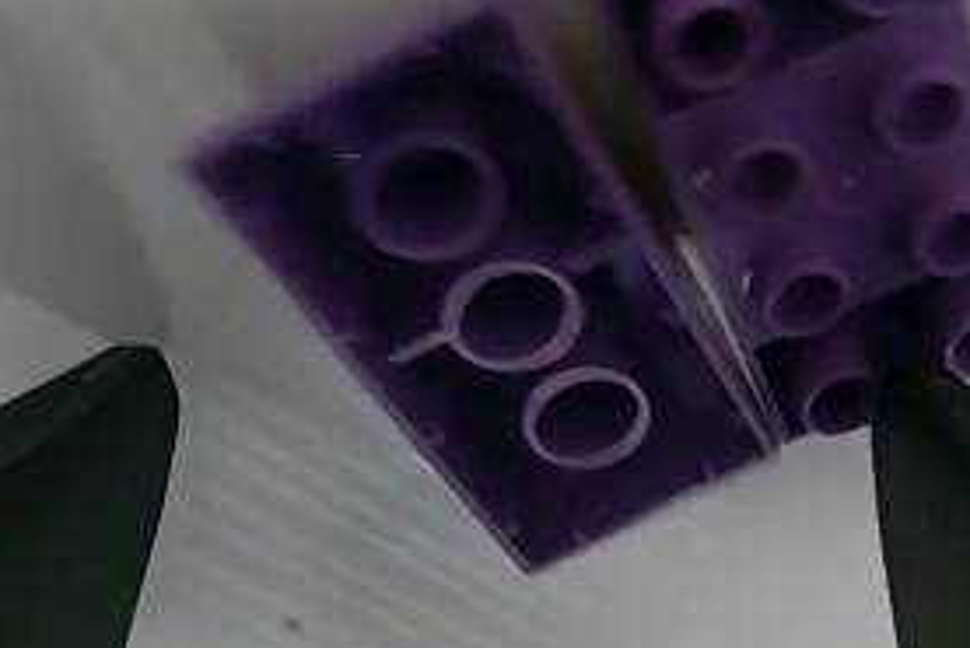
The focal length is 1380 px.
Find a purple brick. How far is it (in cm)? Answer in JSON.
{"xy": [435, 204], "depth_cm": 12.5}
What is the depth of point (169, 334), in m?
0.153
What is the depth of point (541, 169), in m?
0.127
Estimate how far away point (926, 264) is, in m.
0.138
